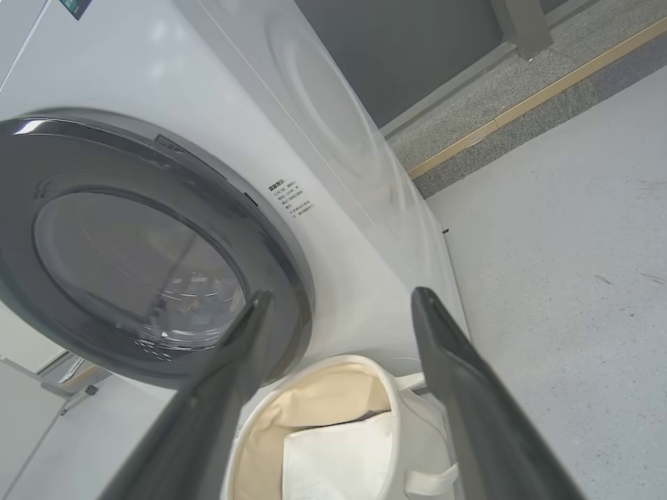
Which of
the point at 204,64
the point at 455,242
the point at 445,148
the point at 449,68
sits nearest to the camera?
the point at 204,64

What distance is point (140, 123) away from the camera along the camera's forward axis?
0.362 metres

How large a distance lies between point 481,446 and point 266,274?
0.381 m

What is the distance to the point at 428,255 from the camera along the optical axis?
2.213ft

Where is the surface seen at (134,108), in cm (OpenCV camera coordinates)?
(-20.1, -14.3, 36.1)

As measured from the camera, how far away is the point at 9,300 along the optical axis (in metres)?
0.528

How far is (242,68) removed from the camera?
1.167 ft

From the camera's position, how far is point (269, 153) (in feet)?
1.225

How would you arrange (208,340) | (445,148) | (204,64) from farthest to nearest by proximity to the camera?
(445,148) → (208,340) → (204,64)

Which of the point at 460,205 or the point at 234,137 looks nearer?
the point at 234,137

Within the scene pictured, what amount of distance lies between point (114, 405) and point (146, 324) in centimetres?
125.6

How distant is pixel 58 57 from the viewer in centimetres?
33.8

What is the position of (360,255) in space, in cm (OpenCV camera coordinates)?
(3.4, 0.8, 44.5)

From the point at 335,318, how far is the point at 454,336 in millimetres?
441

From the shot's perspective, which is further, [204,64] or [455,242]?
[455,242]

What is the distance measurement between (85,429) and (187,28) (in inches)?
74.14

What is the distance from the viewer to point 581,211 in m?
0.729

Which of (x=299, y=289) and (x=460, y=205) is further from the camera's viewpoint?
(x=460, y=205)

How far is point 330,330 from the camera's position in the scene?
0.540 metres

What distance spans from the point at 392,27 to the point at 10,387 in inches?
91.98

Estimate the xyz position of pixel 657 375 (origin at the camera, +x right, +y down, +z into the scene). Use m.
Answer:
(0.461, 0.177, 0.444)

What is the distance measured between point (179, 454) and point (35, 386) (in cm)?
235.0

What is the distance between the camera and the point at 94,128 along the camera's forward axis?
33.4 cm
